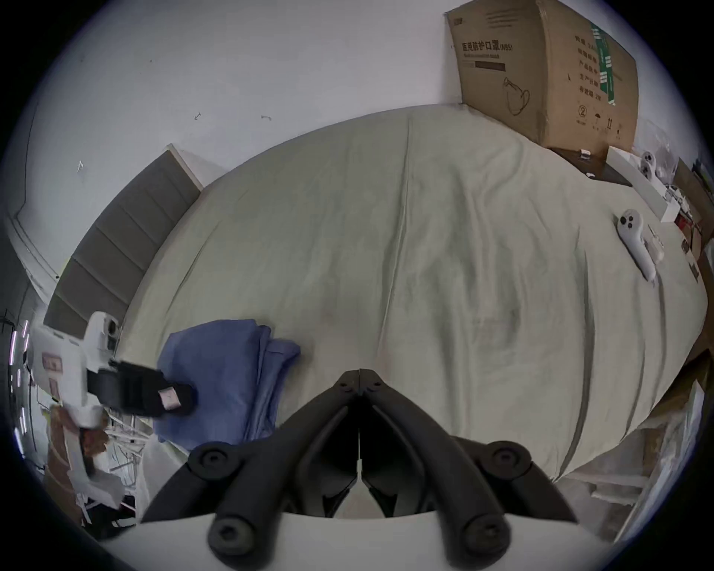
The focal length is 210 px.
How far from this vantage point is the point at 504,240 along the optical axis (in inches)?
8.51

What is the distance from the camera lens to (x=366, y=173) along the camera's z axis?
38.9 cm

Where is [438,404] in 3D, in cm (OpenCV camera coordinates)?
(6.8, 9.9, 15.0)

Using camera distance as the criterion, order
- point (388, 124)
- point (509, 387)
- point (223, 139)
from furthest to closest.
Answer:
point (223, 139)
point (388, 124)
point (509, 387)

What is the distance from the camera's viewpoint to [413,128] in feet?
1.64

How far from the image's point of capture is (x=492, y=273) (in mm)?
199

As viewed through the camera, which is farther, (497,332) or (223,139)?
(223,139)

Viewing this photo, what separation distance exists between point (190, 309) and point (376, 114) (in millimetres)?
974

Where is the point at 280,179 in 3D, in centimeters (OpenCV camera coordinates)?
(-21.2, -29.5, 51.3)

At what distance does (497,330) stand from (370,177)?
0.34m

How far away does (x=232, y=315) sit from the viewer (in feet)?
0.91

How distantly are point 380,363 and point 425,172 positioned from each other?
1.092 ft

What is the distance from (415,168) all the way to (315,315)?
32.7 centimetres

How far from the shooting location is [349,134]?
59.8 centimetres

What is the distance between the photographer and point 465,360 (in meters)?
0.16

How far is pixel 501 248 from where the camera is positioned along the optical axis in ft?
0.70

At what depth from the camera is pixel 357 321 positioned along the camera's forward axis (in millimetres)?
216

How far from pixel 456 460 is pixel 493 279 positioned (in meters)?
0.20

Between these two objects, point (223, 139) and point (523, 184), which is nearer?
point (523, 184)

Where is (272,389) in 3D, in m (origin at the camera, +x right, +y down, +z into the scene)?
(-0.083, 0.102, 0.181)

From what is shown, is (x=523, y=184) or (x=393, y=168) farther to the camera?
(x=393, y=168)

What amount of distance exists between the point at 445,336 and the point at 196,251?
588 millimetres

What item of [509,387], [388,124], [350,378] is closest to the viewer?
[350,378]
